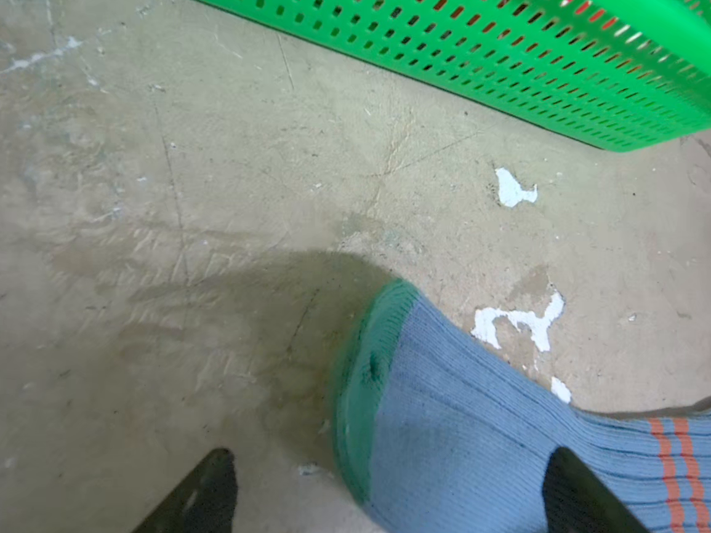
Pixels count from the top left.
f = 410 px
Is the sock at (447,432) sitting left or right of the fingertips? Right.
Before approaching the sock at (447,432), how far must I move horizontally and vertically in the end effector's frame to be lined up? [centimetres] 1.9 cm right, then 4.0 cm down.
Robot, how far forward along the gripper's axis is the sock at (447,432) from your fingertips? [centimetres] 4.4 cm.
